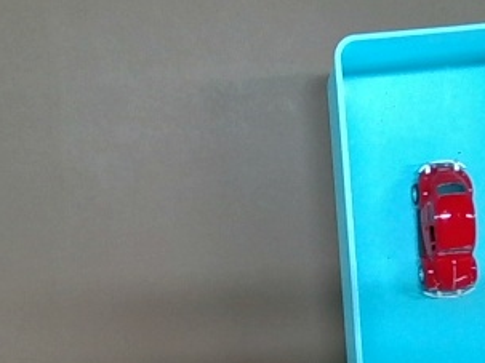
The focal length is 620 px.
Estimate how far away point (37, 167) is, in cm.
54.1
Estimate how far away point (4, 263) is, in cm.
55.1
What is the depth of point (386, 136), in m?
0.532
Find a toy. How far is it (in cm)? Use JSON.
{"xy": [442, 192], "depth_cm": 50.3}
